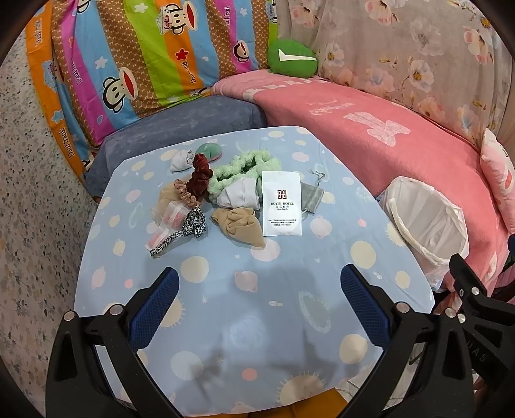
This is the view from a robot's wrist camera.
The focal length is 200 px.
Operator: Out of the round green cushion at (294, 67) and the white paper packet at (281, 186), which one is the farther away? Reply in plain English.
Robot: Of the round green cushion at (294, 67) and the white paper packet at (281, 186), the one farther from the camera is the round green cushion.
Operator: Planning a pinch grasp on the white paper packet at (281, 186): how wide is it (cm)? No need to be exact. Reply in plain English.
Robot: The estimated width of the white paper packet at (281, 186) is 7 centimetres.
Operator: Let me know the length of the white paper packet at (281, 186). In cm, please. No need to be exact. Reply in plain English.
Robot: At full length, the white paper packet at (281, 186) measures close to 11 centimetres.
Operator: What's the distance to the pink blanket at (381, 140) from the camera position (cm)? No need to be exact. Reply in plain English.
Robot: The pink blanket at (381, 140) lies at roughly 50 centimetres from the camera.
